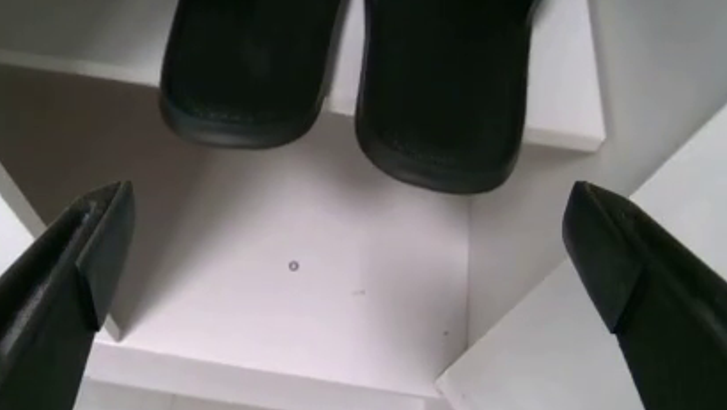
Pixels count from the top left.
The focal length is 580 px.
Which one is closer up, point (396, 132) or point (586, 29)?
Point (396, 132).
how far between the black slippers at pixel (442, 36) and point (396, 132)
5.2 centimetres.
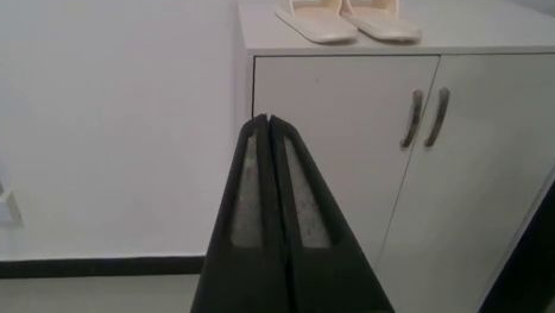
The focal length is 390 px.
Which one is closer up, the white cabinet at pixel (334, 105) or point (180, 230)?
The white cabinet at pixel (334, 105).
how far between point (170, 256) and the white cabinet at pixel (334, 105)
63.8 centimetres.
